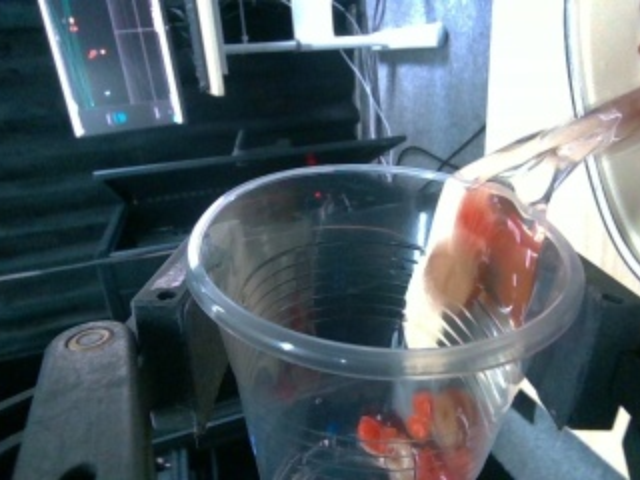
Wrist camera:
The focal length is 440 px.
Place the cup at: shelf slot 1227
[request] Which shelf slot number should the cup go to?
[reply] Slot 1227
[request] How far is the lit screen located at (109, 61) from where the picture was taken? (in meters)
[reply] 1.43 m.
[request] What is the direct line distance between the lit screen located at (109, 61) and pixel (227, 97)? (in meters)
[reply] 0.57 m.
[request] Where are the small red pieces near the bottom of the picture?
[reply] Inside the clear cup
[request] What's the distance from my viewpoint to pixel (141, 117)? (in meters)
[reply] 1.49 m.
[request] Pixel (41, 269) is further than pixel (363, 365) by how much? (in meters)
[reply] 1.87 m.
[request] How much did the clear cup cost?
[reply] Can't tell from the photo
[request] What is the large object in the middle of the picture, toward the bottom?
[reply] It is a clear plastic cup.
